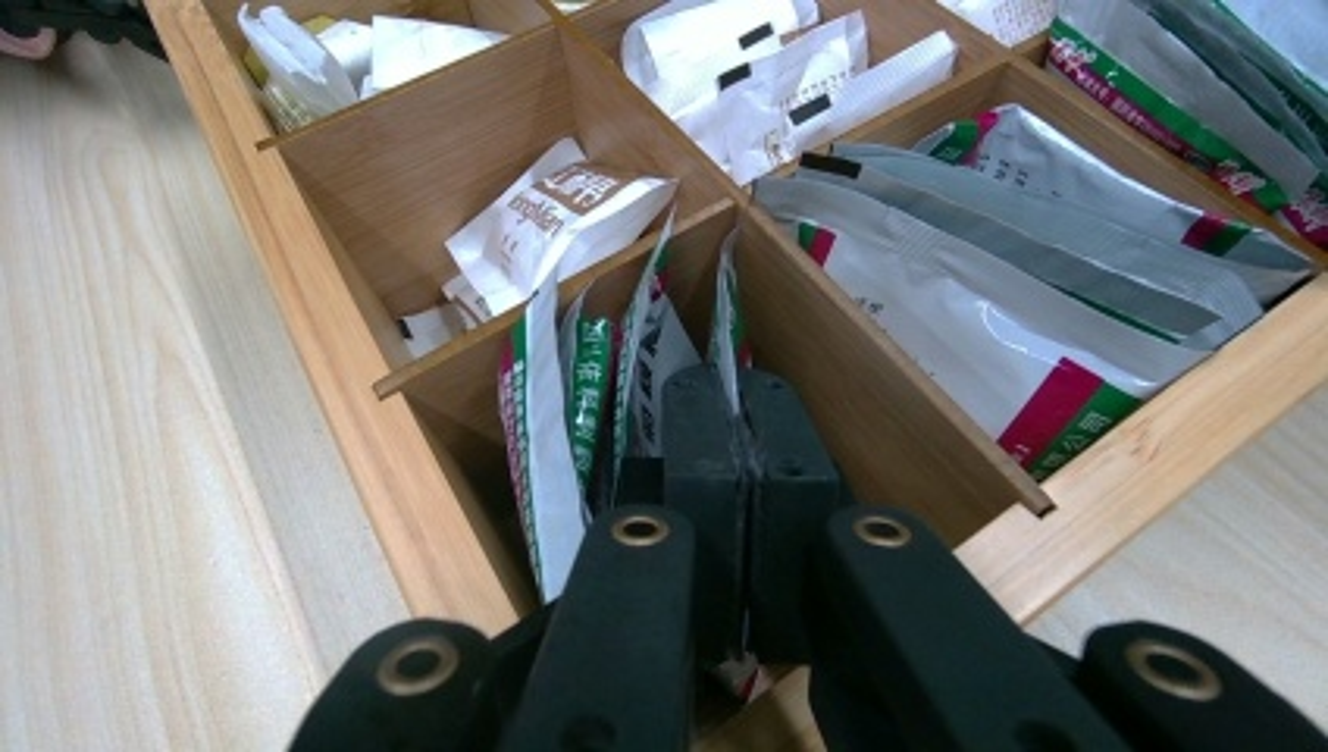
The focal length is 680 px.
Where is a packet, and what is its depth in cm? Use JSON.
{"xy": [574, 211], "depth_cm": 14.6}
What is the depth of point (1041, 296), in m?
0.11
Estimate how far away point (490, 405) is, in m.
0.12
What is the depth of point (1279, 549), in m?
0.16
